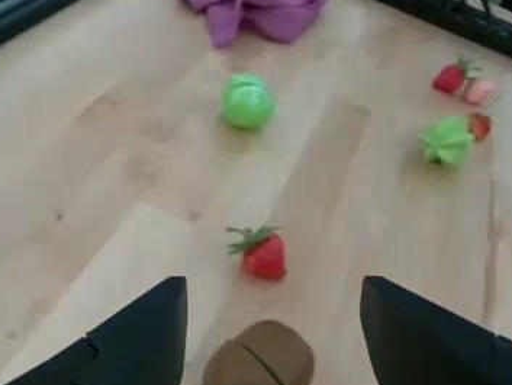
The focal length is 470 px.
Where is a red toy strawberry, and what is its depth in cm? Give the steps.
Position in the image: (258, 246)
Edge pixels: (255, 231), (257, 276)
Size in the image = √((257 - 255)² + (276 - 231)²) = 45 px
True size ≈ 3.2 cm
Depth = focal length × true size / size in the image = 470 × 3.2 / 45 = 33.4 cm
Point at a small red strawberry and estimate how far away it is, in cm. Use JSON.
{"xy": [482, 122], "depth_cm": 52.2}
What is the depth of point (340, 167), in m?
0.444
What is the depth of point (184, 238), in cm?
35.3
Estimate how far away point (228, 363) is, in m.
0.258
